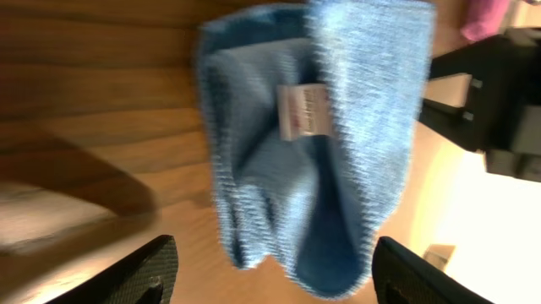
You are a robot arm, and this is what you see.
<question>Which sits nearest the claw tips: the cloth located at (307, 190) or the small white tag located at (303, 100)?</question>
<answer>cloth</answer>
